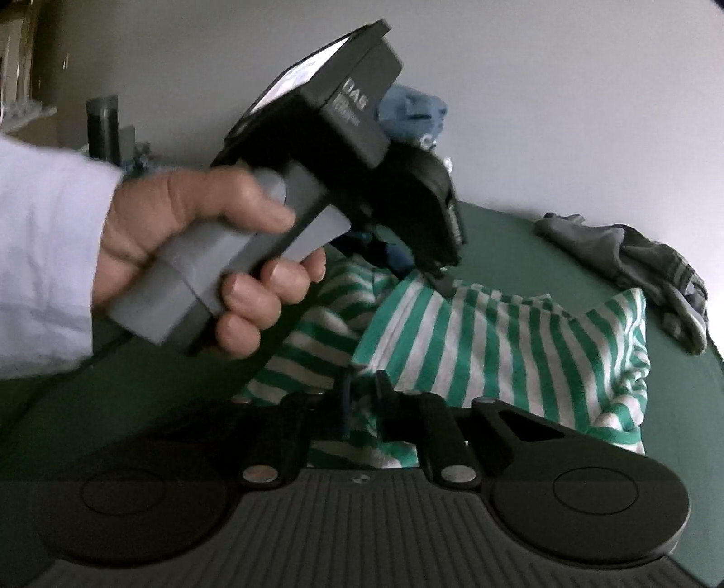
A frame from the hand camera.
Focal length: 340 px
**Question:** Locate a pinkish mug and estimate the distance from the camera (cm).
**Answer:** I don't see any pinkish mug in this image.

